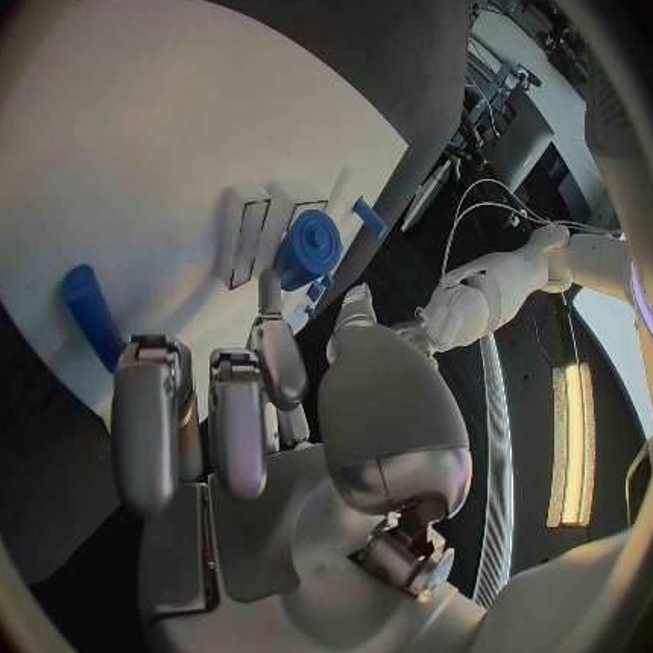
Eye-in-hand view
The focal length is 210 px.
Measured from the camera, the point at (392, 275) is 1.73 m away.
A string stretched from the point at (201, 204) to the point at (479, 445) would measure 2.28 m.
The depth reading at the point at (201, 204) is 0.08 m.
